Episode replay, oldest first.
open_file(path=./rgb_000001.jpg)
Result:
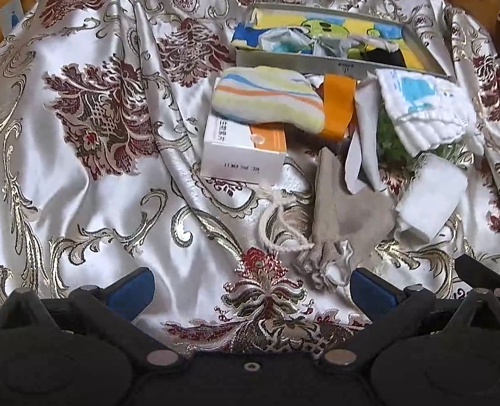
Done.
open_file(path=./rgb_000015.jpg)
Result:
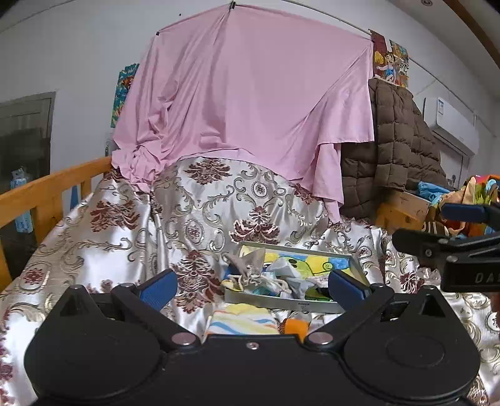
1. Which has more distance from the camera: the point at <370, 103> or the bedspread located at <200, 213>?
The point at <370, 103>
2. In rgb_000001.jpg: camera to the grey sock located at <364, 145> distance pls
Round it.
30 cm
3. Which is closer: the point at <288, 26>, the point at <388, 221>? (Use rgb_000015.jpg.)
The point at <388, 221>
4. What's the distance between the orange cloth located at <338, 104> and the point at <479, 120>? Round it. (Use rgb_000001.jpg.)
24 cm
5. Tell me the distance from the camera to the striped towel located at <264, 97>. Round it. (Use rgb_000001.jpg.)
28 cm
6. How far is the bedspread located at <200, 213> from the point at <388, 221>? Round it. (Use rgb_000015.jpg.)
71 cm
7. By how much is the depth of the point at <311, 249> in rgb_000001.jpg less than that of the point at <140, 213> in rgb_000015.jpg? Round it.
31 cm
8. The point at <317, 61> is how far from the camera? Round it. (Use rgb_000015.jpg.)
107 cm
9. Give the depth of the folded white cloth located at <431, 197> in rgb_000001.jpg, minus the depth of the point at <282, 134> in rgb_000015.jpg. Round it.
-91 cm
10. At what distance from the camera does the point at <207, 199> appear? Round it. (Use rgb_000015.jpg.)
73 cm
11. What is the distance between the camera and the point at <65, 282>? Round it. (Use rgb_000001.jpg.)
17 cm
